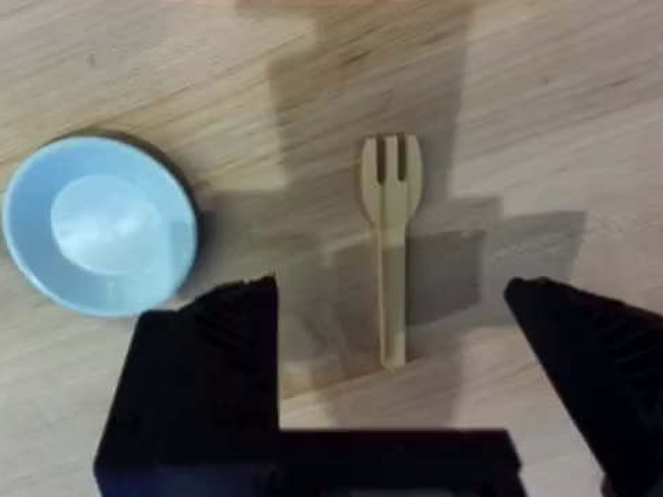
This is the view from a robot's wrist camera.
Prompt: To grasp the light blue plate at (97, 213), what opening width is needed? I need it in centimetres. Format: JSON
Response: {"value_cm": 7.9}

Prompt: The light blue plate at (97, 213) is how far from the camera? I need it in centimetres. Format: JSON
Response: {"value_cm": 21.0}

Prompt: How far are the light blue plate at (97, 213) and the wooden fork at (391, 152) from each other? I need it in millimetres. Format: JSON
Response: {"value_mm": 125}

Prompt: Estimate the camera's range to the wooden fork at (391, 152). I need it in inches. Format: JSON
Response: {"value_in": 8.1}

